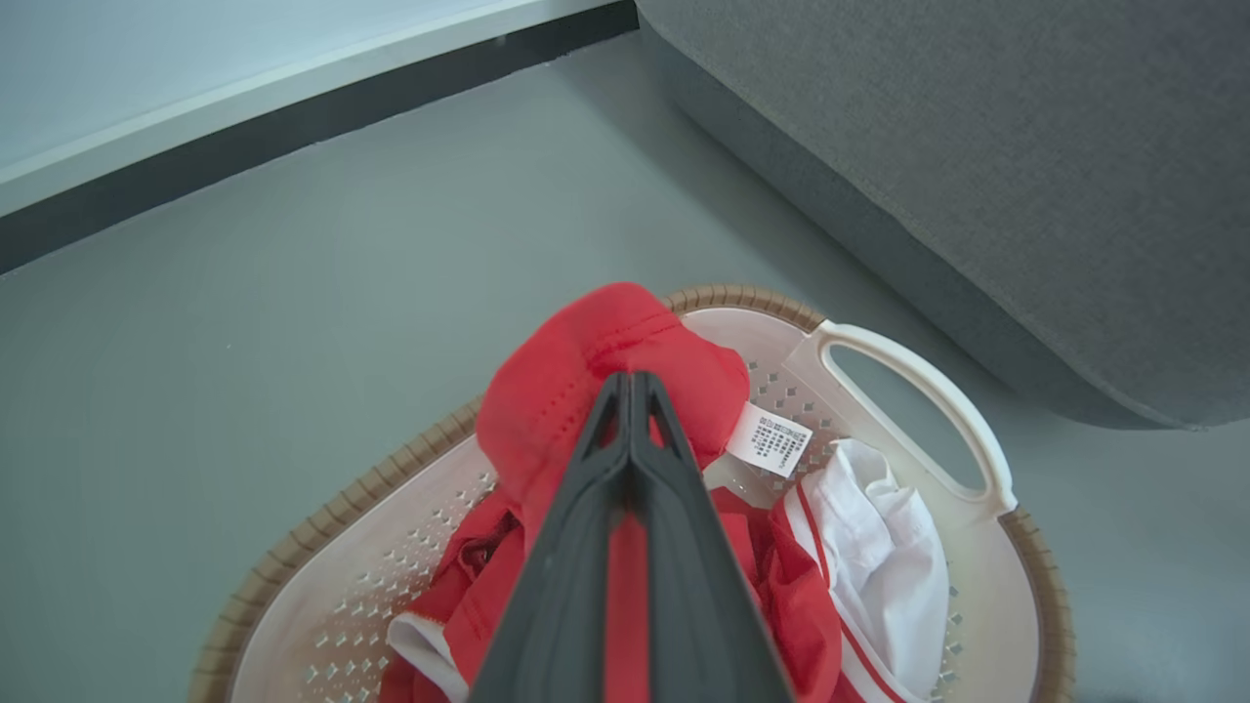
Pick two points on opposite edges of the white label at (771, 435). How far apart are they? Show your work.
Actual size ≈ 2.4 cm
Endpoints: (757, 467), (780, 416)
Size in pixels = √((780 - 757)² + (467 - 416)²) = 56 px
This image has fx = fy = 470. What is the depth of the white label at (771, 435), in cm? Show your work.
Distance from the camera = focal length × actual size / size in pixels = 470 × 2.4 / 56 = 20.1 cm
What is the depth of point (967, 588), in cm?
20.8
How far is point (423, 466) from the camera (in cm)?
17.7
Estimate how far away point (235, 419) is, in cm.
29.7
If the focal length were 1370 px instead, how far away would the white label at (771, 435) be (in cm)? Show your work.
Distance from the camera = focal length × actual size / size in pixels = 1370 × 2.4 / 56 = 58.7 cm
